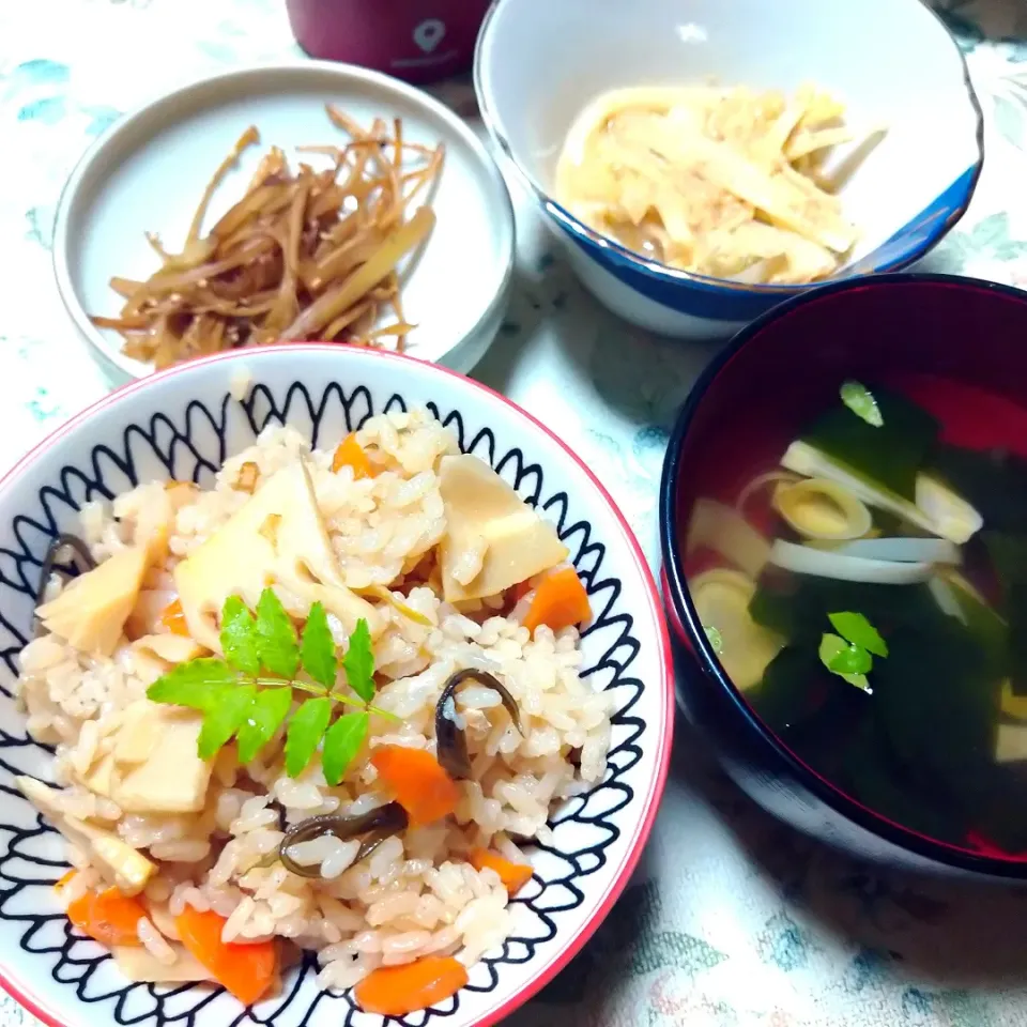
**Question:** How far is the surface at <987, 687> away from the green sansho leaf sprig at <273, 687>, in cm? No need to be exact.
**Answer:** It comes to 15 centimeters.

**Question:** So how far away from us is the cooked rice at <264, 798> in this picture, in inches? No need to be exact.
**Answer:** The depth is 11 inches.

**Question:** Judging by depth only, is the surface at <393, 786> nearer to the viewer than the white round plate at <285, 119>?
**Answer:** yes

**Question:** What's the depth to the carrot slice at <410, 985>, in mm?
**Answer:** The camera is 266 millimeters from the carrot slice at <410, 985>.

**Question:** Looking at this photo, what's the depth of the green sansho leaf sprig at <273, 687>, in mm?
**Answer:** About 268 millimeters from the camera.

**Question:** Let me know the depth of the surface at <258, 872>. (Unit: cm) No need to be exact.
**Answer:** Close to 27 centimeters.

